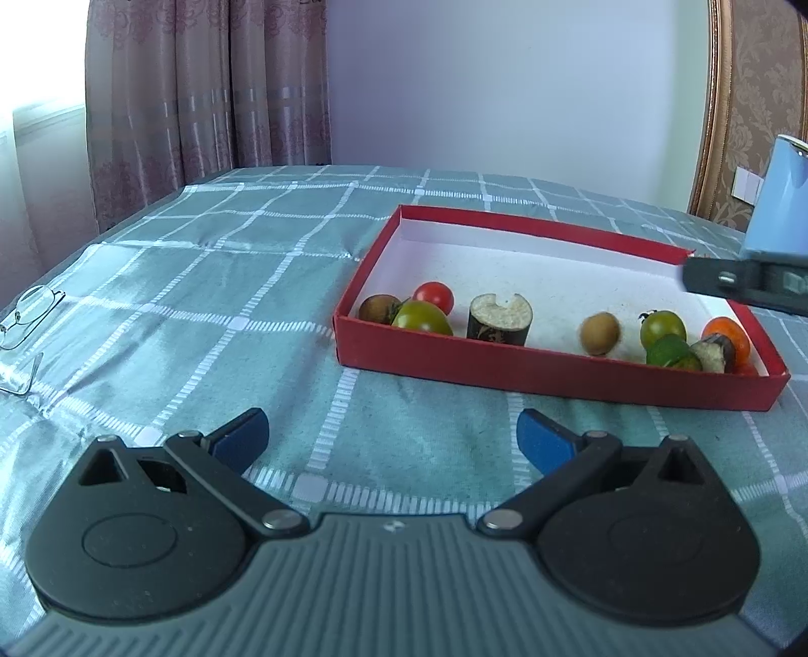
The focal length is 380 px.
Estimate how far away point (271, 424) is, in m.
0.172
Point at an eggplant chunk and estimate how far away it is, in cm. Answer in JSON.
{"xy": [500, 326], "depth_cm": 18.5}
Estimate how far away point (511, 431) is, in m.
0.174
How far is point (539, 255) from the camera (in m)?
0.326
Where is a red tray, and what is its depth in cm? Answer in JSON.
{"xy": [556, 373], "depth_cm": 17.7}
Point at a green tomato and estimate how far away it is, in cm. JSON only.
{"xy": [661, 327], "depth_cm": 20.1}
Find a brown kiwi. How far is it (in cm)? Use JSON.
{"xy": [599, 333], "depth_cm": 21.0}
